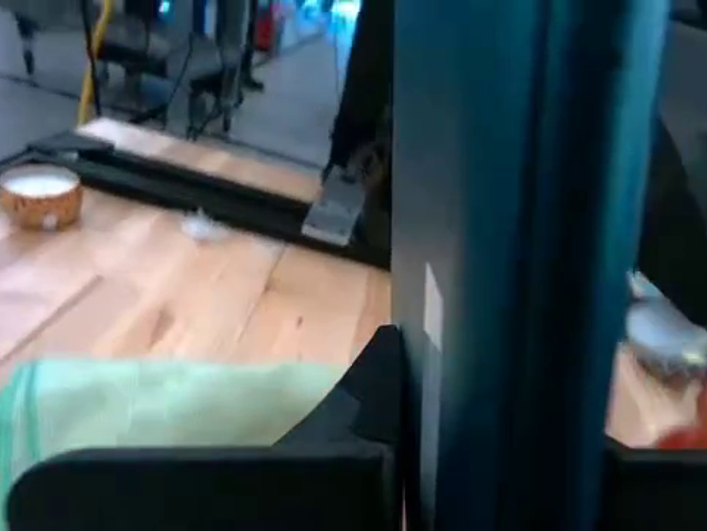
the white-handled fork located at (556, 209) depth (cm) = Not in this picture
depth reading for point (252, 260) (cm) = 48
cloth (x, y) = (156, 406)
